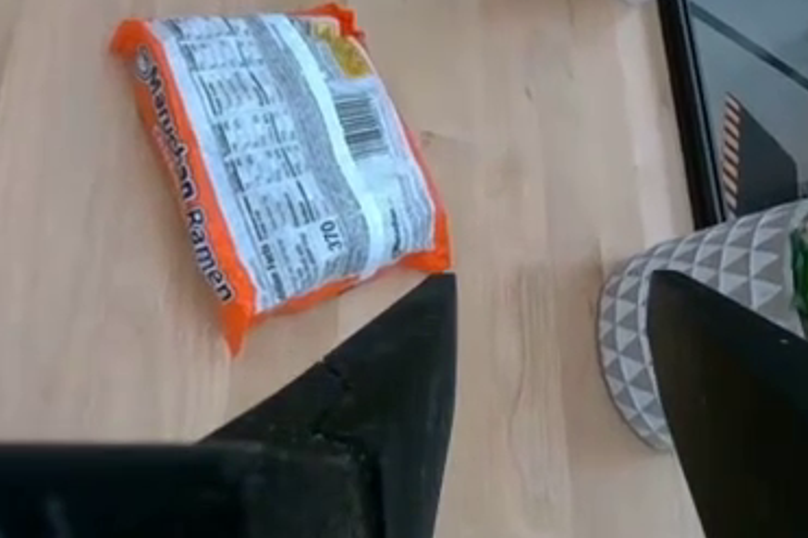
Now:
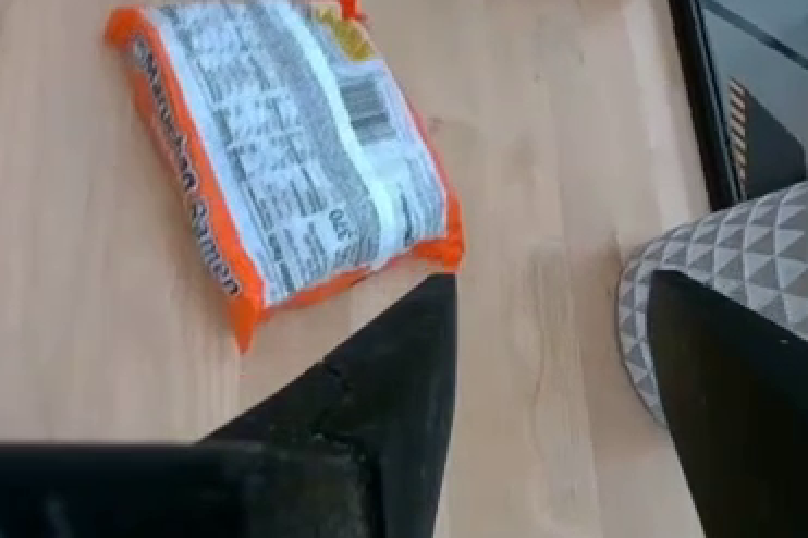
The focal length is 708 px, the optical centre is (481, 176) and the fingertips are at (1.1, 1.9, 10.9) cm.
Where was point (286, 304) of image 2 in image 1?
[276, 310]
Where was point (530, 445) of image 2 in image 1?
[507, 454]
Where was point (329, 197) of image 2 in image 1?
[322, 209]
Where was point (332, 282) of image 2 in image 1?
[321, 290]
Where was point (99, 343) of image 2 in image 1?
[95, 346]
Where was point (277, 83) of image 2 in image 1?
[276, 98]
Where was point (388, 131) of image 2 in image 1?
[381, 147]
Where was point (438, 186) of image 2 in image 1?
[427, 200]
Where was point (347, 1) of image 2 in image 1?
[345, 18]
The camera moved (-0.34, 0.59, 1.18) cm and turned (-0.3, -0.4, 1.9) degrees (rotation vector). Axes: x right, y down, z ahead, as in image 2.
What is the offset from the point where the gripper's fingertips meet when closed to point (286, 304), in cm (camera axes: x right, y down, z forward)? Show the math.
Same point in image 1: (276, 310)
Lens distortion: small
With the camera's turn undone = (276, 310) rotated by (0.3, 0.4, -1.9) degrees = (286, 313)
Parallax in y = 313 − 304 = 9 px, too small to triangulate
Estimated depth ≈ 26.8 cm
Right of the camera = (x − centre x) × depth ÷ focal length = (286 − 481) × 26.8 ÷ 708 = -7.4 cm
Down from the camera = (y − centre y) × depth ÷ focal length = (304 − 176) × 26.8 ÷ 708 = 4.8 cm
Offset = (right, down, depth) − fingertips = (-7.4, 4.8, 26.8) − (1.1, 1.9, 10.9) = (-8.5, 2.9, 15.9) cm
If I closed now, would that point be between the fingertips? no
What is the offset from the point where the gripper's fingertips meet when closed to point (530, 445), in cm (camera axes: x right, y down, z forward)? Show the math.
Same point in image 1: (507, 454)
Lens distortion: small
With the camera's turn undone = (507, 454) rotated by (0.3, 0.4, -1.9) degrees = (521, 449)
Parallax in x = 521 − 530 = -9 px, too small to triangulate
Estimated depth ≈ 33.7 cm
Right of the camera = (x − centre x) × depth ÷ focal length = (530 − 481) × 33.7 ÷ 708 = 2.3 cm
Down from the camera = (y − centre y) × depth ÷ focal length = (445 − 176) × 33.7 ÷ 708 = 12.8 cm
Offset = (right, down, depth) − fingertips = (2.3, 12.8, 33.7) − (1.1, 1.9, 10.9) = (1.2, 10.9, 22.8) cm
If I closed now, would that point be between the fingertips? no
